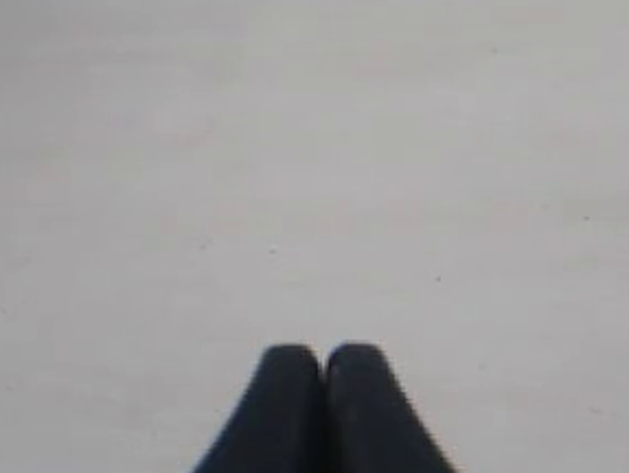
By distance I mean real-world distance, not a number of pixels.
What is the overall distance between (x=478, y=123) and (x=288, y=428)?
36.4 centimetres

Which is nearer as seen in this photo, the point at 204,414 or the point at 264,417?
the point at 264,417

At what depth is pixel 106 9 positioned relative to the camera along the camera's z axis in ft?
1.933

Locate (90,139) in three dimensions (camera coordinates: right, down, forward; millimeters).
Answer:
(-101, -44, 487)

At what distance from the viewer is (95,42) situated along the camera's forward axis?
1.832 ft

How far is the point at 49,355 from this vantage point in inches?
15.07

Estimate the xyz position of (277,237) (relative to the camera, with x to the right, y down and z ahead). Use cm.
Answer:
(-1.4, 0.0, 41.2)

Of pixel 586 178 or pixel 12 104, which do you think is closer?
pixel 586 178

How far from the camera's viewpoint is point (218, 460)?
3.60 inches

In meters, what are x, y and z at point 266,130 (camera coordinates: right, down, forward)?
(-0.021, -0.046, 0.469)

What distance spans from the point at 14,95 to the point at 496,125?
0.787 ft

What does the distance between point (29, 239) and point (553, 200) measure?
20.6cm

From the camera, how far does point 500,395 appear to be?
0.337 meters

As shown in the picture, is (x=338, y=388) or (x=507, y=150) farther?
(x=507, y=150)

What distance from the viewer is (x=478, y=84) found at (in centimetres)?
47.1

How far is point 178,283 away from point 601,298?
150 millimetres

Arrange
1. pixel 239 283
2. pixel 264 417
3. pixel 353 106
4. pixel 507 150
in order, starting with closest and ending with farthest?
pixel 264 417, pixel 239 283, pixel 507 150, pixel 353 106

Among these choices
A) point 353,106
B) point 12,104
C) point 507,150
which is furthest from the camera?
point 12,104

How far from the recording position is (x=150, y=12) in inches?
22.75

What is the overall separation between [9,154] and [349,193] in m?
0.165

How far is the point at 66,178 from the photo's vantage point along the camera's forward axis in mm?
465

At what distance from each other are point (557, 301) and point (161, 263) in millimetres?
147

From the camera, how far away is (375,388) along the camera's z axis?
0.105m
